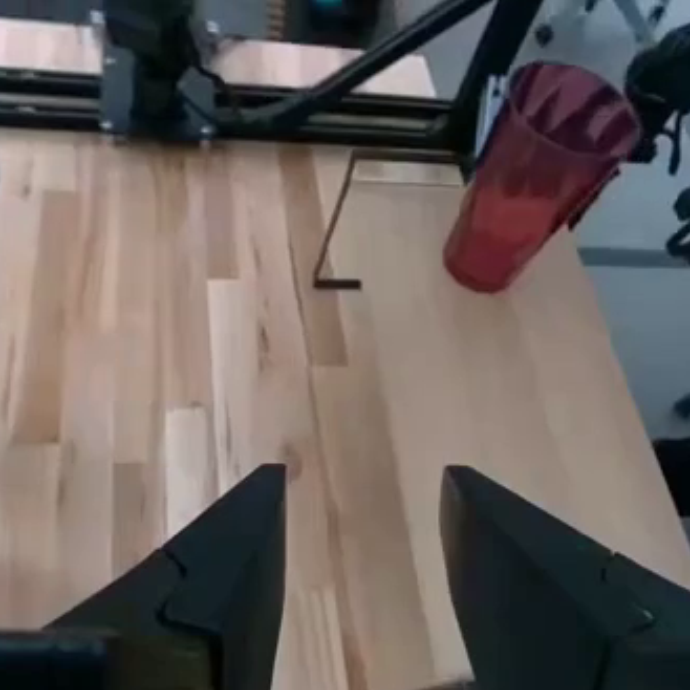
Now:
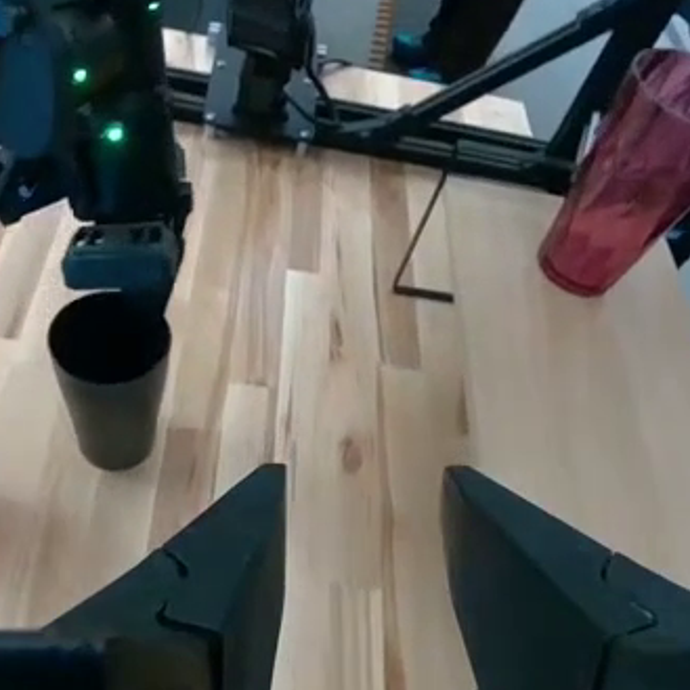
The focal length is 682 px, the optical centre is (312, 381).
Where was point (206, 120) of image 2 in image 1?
[104, 128]
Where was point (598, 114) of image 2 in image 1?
[494, 78]
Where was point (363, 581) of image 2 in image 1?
[316, 582]
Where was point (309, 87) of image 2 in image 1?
[203, 81]
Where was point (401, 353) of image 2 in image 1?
[328, 351]
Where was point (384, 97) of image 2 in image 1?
[284, 73]
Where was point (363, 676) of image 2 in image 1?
[327, 671]
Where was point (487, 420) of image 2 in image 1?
[408, 438]
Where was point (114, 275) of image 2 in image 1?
moved
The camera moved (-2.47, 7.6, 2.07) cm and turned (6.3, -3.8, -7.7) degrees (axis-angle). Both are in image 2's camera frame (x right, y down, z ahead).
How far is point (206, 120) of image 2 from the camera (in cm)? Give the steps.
Match in image 1: (104, 128)
Lens distortion: small
Without the rotation = (104, 128) rotated by (-6.3, 3.8, 7.7) degrees = (188, 192)
Shift in y = 192 - 120 = 72 px
Pixels from centre = 192 - 381 = -189 px
Depth = (focal length × move down - pixels from centre × move ahead) / shift = (682 × 7.6 - (-189) × 2.07) / 72 = (5183.2 - (-391.23)) / 72 = 5574.43 / 72 = 77.4 cm
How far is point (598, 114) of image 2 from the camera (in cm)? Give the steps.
Match in image 1: (494, 78)
Lens distortion: small
Without the rotation = (494, 78) rotated by (-6.3, 3.8, 7.7) degrees = (569, 187)
Shift in y = 187 - 114 = 73 px
Pixels from centre = 187 - 381 = -194 px
Depth = (focal length × move down - pixels from centre × move ahead) / shift = (682 × 7.6 - (-194) × 2.07) / 73 = (5183.2 - (-401.58)) / 73 = 5584.78 / 73 = 76.5 cm
